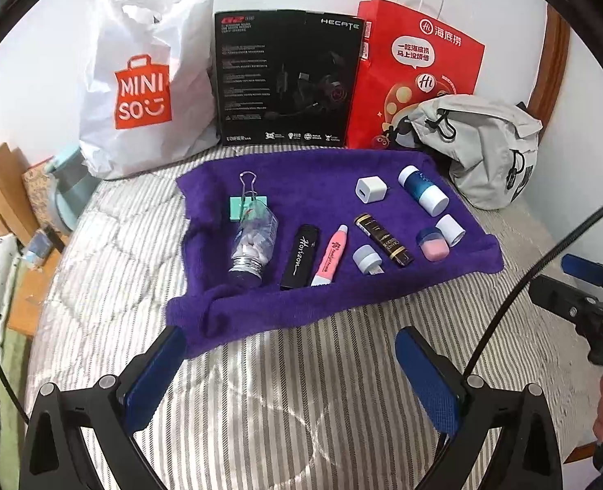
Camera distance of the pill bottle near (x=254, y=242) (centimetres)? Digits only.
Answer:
22.4
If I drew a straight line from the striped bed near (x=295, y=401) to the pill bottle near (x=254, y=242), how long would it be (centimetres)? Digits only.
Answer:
14.1
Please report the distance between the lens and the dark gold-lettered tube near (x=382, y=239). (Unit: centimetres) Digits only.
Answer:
26.4
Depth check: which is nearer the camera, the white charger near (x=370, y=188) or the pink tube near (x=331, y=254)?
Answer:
pink tube
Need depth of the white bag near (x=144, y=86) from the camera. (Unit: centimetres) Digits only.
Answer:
22.3
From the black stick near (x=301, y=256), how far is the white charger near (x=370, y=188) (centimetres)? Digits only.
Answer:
13.1
